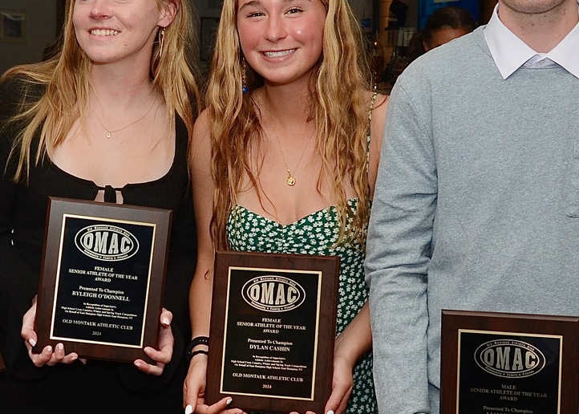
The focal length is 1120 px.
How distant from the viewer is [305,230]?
2.03 meters

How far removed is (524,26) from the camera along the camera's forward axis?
70.2 inches

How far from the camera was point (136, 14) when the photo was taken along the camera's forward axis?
212 centimetres

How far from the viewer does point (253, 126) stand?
2144 mm

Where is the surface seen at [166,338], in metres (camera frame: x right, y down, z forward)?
(-0.23, 0.24, 2.05)

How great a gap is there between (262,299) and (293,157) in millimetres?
317

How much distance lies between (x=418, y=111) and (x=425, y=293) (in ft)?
0.97

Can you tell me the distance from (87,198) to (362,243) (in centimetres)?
52

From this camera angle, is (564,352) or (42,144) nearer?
(564,352)

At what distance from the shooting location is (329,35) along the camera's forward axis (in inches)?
81.9

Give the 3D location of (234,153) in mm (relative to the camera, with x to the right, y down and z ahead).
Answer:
(-104, -100, 2102)

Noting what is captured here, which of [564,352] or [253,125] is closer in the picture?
[564,352]

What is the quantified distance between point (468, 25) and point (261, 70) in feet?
14.0

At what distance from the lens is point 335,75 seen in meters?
2.09

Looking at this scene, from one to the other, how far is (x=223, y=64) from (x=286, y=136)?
185 millimetres

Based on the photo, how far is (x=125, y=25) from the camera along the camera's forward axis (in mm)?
2106

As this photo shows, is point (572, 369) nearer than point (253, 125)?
Yes

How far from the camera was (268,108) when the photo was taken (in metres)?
2.17

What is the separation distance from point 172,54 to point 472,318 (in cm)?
87

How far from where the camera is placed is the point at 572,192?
67.2 inches

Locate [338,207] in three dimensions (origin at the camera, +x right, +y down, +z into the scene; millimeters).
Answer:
(88, 1, 2042)
